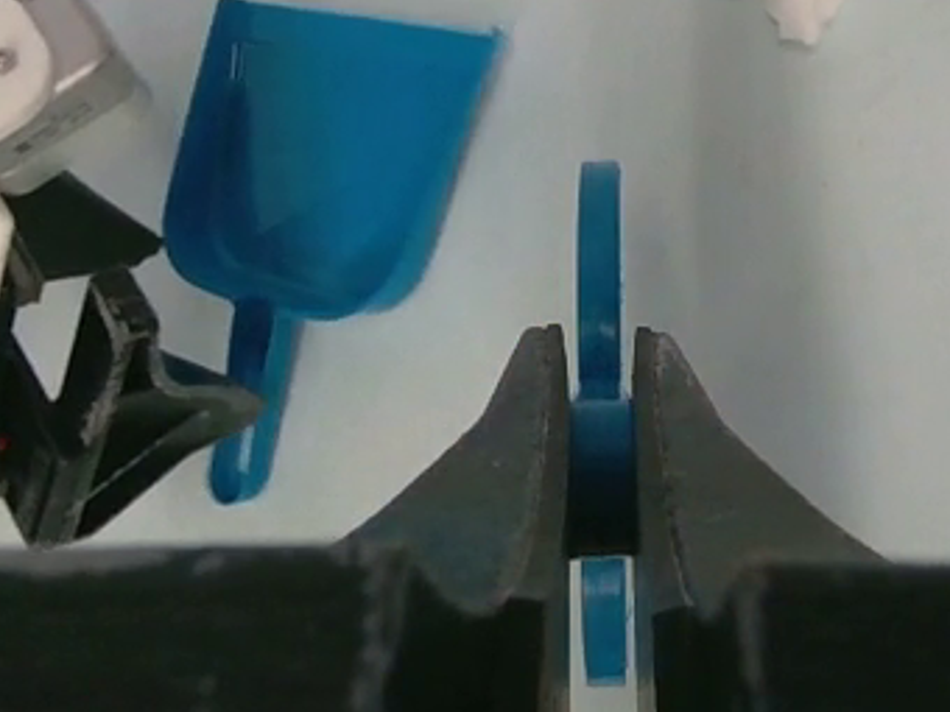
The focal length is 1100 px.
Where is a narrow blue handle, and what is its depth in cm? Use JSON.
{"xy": [264, 339], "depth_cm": 39.6}
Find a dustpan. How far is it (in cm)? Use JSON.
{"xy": [328, 127], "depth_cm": 41.9}
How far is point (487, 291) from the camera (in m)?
0.385
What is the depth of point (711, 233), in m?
0.362
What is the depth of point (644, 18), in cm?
38.6
